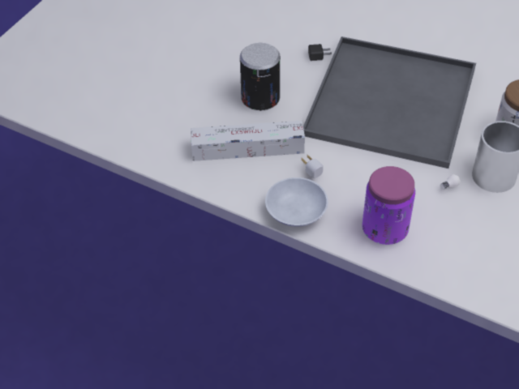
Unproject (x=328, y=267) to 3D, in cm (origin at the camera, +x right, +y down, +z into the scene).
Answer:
(19.0, 20.1, 250.8)

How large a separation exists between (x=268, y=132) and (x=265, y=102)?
99 millimetres

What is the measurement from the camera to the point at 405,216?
144.2 cm

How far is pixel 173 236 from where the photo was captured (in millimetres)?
2587

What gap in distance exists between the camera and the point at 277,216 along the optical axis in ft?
4.990

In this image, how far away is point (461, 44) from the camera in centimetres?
182.4

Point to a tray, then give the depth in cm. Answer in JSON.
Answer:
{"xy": [392, 101], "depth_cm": 171.2}

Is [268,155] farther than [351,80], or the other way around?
[351,80]

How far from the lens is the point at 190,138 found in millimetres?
1601

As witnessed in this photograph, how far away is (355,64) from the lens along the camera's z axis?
178.3cm

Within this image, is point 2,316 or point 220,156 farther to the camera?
point 2,316

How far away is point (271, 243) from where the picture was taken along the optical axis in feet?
8.416

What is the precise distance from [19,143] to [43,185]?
0.206 m

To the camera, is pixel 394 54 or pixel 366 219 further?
pixel 394 54

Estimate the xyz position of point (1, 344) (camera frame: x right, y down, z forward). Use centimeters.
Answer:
(-67.3, 39.2, 235.7)

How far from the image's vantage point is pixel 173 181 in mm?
1589

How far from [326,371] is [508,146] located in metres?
0.936

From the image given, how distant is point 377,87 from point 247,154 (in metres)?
0.307

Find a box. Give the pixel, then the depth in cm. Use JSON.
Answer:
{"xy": [247, 140], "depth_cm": 159.4}
